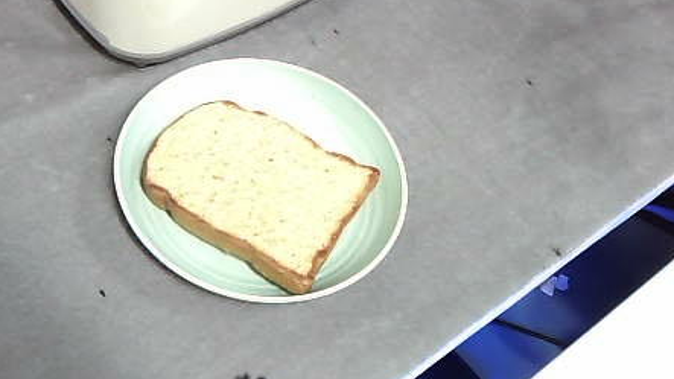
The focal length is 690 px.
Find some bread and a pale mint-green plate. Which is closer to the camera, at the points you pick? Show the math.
Bread: pixel (247, 183), depth ≈ 46.5 cm
Pale mint-green plate: pixel (288, 92), depth ≈ 51.9 cm
Depths: 46.5 < 51.9
Closer: bread
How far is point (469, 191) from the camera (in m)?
0.513
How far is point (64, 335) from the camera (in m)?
0.423
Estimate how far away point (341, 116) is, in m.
0.514
